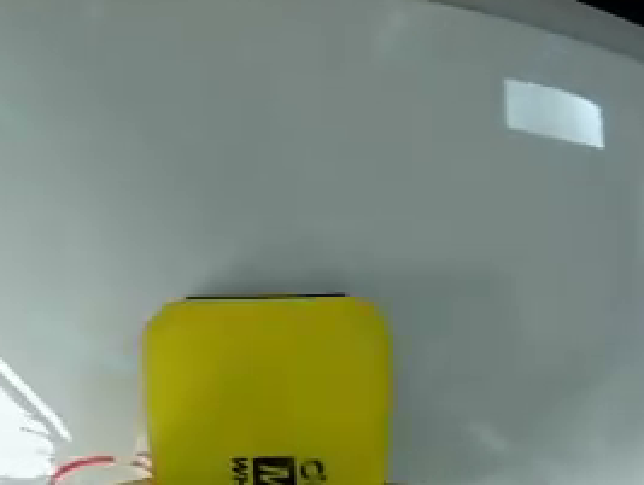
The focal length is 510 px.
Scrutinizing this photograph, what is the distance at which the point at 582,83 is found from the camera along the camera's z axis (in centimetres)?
14.2

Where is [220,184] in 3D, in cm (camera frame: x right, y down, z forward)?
(-2.5, -1.4, 12.4)

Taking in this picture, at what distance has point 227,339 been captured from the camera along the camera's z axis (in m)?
0.094

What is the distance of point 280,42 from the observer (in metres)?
0.130

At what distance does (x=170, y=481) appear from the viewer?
0.088 m

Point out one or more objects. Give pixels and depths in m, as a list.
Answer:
- eraser [264,406]: 0.092 m

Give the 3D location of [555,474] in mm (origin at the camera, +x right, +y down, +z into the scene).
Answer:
(72, 68, 130)

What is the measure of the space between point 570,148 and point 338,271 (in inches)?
3.17

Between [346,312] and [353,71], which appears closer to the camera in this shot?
[346,312]

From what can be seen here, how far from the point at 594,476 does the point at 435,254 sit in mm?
90

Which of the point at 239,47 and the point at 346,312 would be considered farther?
the point at 239,47

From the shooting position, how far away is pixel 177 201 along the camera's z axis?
122 mm

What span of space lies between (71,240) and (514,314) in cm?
11.9

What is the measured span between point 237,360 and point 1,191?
0.082 metres

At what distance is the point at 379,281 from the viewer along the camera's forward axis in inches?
5.01

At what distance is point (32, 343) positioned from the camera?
11.4cm

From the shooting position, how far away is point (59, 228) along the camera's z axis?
0.117 metres

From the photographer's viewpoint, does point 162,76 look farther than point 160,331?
Yes
